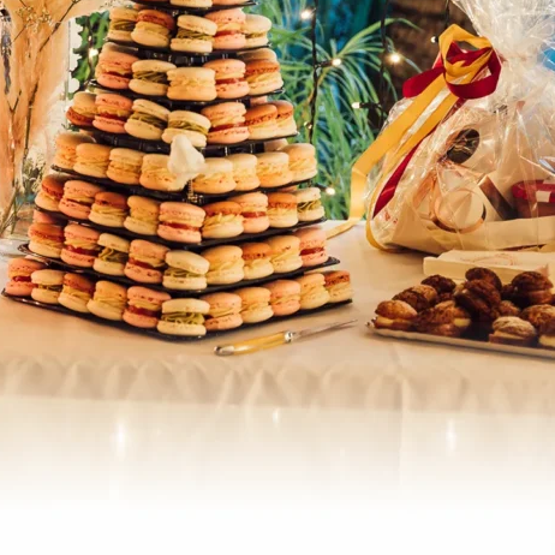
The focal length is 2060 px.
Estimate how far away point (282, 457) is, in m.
1.902
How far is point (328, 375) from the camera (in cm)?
198.5
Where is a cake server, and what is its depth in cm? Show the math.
Position in the image: (279, 339)
Endpoints: (214, 352), (356, 322)
Apparent size = √((356 - 214)² + (352 - 322)²) = 145 px
Real size ≈ 14.5 cm
Distance from the camera = focal length · real size / apparent size = 2060 · 14.5 / 145 = 206.0 cm
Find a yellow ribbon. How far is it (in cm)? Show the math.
Position in the image: (409, 117)
Endpoints: (350, 215), (475, 35)
Apparent size = √((475 - 350)² + (215 - 35)²) = 219 px
Real size ≈ 25.4 cm
Distance from the camera = focal length · real size / apparent size = 2060 · 25.4 / 219 = 238.9 cm
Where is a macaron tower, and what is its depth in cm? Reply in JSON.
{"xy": [161, 115], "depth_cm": 206.9}
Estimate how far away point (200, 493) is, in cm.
185.2
